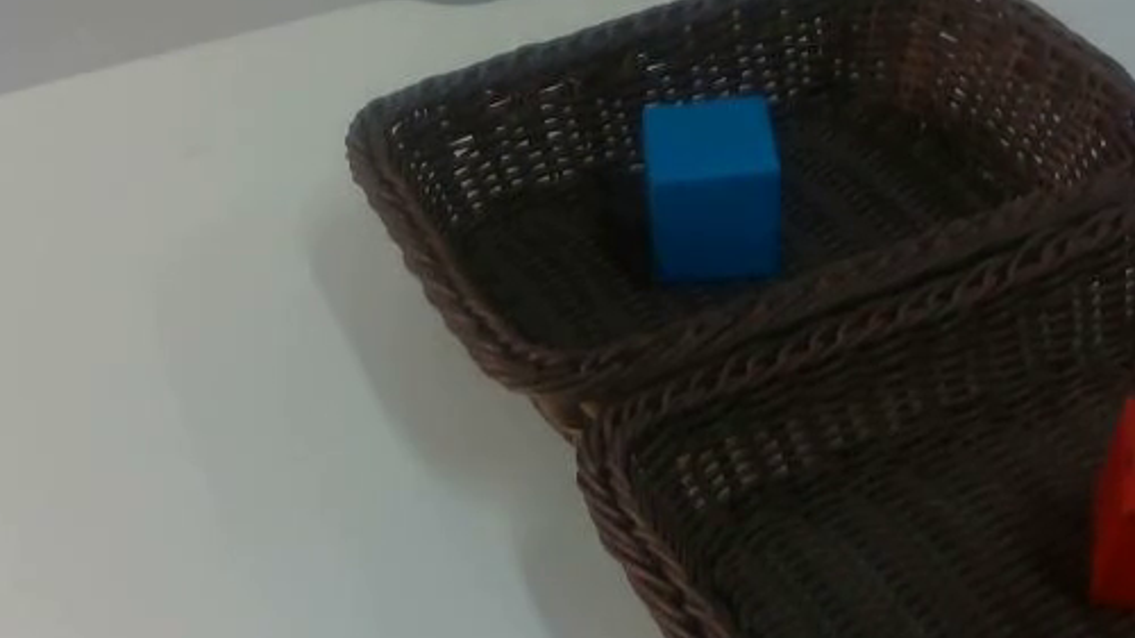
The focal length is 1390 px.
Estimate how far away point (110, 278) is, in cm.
60.8
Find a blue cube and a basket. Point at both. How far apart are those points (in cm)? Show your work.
Blue cube: pixel (713, 166), depth ≈ 52.9 cm
Basket: pixel (843, 511), depth ≈ 49.1 cm
Difference in the image plane ≈ 13.7 cm
Depth difference = 52.9 - 49.1 = 3.8 cm
Straight-line distance = √(difference in the image plane² + depth difference²) = √(13.7² + 3.8²) = 14.2 cm
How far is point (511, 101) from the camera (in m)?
0.580
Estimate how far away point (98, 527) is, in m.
0.516
